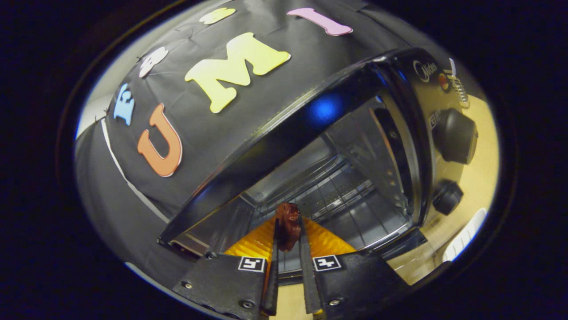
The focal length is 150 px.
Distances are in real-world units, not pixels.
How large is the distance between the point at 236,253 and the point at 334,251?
0.195 feet

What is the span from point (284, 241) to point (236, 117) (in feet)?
1.473

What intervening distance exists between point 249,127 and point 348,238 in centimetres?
43.9

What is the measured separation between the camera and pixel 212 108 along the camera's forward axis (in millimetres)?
421

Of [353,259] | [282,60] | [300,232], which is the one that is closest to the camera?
[353,259]

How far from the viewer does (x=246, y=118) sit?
43.9 centimetres

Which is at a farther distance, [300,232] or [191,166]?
[191,166]

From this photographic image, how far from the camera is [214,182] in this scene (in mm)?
73

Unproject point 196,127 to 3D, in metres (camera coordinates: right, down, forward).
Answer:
(-0.327, -0.149, 0.437)

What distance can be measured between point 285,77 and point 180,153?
51.5 centimetres

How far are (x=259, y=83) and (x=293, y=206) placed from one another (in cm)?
44.8

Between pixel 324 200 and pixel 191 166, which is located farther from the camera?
pixel 191 166

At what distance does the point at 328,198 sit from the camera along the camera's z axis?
23.6 cm

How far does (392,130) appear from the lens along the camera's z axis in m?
0.064

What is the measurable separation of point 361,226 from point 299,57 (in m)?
0.546

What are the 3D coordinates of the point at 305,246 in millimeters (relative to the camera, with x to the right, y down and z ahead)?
(14, 61, 77)

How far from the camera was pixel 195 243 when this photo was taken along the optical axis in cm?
13.9

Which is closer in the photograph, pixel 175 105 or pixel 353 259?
pixel 353 259

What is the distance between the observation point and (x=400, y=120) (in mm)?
50

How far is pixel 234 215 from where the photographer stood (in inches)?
9.97

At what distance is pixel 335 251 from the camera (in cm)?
6.6

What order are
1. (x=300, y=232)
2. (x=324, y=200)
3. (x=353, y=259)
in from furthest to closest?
(x=324, y=200), (x=300, y=232), (x=353, y=259)

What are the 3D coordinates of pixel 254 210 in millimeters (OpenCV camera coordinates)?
(-73, 129, 321)
